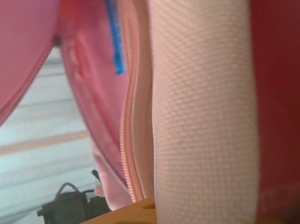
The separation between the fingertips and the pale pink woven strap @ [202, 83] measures 2.2 in.
